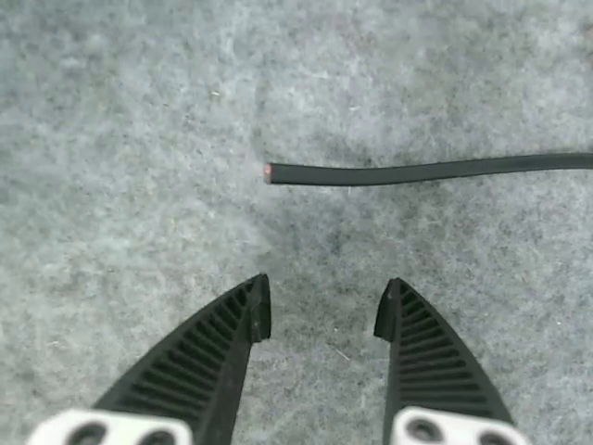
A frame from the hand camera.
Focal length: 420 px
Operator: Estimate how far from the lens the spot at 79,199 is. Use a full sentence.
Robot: From the viewpoint of this photo, the spot at 79,199 is 12.9 centimeters away.
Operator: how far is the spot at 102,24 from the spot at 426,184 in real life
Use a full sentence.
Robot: A straight line from the spot at 426,184 to the spot at 102,24 would be 11.5 centimeters long.
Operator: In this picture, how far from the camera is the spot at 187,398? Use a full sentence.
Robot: From the lens, the spot at 187,398 is about 8.3 centimeters away.
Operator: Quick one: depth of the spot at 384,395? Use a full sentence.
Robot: Measured from the camera, the spot at 384,395 is 14.0 centimeters away.
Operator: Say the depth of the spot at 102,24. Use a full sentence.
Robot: Seen from the camera, the spot at 102,24 lies at a depth of 12.9 centimeters.
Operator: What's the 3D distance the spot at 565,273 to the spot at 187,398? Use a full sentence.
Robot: The real-world distance between the spot at 565,273 and the spot at 187,398 is approximately 13.2 centimeters.
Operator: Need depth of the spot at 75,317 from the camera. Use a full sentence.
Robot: In this image, the depth of the spot at 75,317 is roughly 13.0 centimeters.
